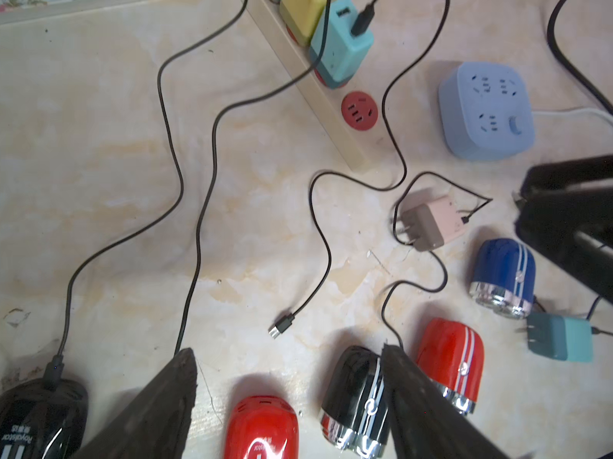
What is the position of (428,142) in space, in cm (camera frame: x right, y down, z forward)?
(13.6, -9.3, 30.1)

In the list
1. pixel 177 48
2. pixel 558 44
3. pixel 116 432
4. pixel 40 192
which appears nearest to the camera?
pixel 116 432

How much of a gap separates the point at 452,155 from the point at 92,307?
378mm

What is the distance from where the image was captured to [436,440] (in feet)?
0.219

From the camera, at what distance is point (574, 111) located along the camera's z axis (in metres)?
0.378

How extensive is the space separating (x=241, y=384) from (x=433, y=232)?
211mm

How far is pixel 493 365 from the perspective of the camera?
0.942ft

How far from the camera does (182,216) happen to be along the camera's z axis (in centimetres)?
21.2

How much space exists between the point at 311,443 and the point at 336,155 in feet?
0.803

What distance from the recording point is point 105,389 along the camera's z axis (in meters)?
0.181

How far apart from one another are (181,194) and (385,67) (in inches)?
10.24

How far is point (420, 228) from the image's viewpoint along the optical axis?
0.257 metres

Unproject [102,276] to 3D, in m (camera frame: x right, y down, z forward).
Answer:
(-0.160, 0.035, 0.189)

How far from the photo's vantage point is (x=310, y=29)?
0.208 meters

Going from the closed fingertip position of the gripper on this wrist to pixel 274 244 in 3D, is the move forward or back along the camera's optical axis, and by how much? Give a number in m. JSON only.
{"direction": "forward", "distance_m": 0.137}

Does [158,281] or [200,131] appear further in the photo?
[200,131]

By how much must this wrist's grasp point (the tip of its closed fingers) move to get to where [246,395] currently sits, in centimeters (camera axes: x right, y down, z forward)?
(-4.2, 8.0, 11.5)

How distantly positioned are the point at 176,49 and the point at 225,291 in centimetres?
21.6

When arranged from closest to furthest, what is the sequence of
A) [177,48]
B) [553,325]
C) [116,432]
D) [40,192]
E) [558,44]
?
[116,432] → [40,192] → [177,48] → [553,325] → [558,44]

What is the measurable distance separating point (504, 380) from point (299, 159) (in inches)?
11.79

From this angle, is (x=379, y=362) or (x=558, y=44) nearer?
(x=379, y=362)

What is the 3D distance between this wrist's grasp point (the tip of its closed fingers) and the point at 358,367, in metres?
0.142

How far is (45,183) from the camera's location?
0.184 metres

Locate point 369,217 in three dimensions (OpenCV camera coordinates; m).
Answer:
(0.062, -0.012, 0.266)

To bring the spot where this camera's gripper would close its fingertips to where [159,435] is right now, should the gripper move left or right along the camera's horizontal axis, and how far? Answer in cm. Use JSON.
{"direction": "left", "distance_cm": 3.4}

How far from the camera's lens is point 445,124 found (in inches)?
11.93

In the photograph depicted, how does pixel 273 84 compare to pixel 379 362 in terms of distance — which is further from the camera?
pixel 273 84
